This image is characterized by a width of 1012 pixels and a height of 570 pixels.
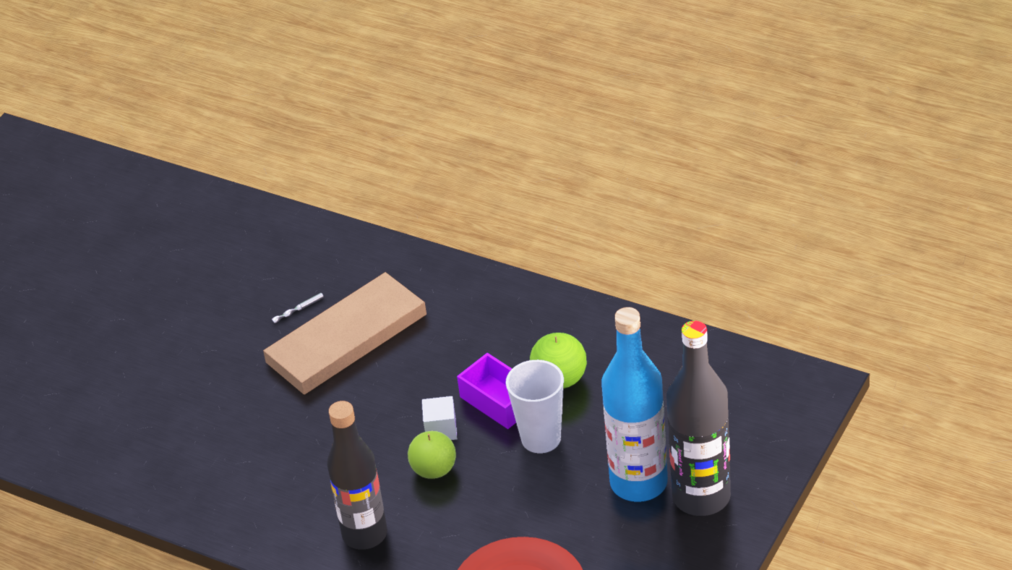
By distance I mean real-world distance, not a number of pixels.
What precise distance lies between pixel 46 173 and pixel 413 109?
1.341 metres

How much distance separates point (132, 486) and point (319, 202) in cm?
159.3

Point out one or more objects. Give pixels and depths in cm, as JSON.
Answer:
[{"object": "bottle", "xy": [354, 482], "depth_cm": 299.8}]

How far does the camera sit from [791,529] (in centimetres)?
402.1

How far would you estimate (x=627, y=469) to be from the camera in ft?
10.055

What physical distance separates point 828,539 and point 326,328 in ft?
3.559

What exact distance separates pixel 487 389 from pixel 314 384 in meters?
0.241

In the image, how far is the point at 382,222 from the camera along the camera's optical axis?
4669 mm

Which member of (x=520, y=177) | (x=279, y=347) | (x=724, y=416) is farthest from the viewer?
(x=520, y=177)

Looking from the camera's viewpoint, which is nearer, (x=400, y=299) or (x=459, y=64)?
(x=400, y=299)

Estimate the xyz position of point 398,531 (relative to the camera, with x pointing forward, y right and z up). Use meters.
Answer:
(3.104, -0.139, -0.319)

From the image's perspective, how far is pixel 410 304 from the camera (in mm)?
3373

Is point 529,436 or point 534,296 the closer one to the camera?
point 529,436

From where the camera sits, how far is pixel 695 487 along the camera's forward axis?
3.043 meters

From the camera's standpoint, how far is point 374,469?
3.016m

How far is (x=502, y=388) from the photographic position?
326.9 cm

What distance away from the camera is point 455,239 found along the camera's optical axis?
4.616 metres

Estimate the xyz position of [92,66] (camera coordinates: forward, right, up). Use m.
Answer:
(5.109, -0.882, 0.467)
